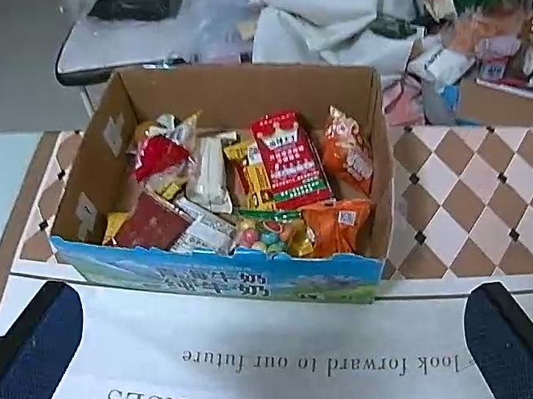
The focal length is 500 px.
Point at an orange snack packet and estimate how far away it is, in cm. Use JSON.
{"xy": [335, 225], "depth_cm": 48.8}
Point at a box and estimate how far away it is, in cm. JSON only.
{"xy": [227, 94], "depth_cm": 60.9}
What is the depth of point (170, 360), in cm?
47.2
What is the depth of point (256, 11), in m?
1.149
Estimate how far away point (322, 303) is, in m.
0.499
